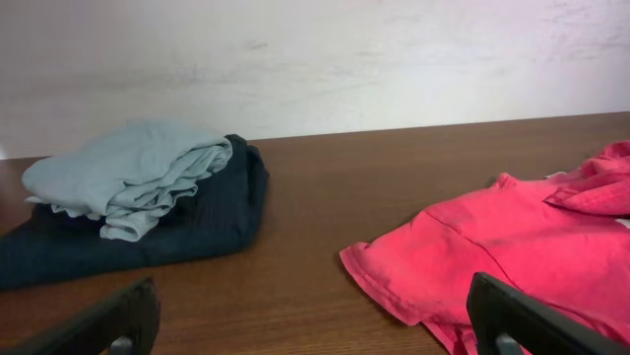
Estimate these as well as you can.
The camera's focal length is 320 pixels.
Seen from the wrist camera, the grey garment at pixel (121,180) is offset from the fingertips by 7.7 in left.
The dark cloth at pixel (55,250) lies roughly 13.3 in from the fingertips.
The grey garment lies ahead of the gripper tips, along the gripper axis, by 8.4 in.
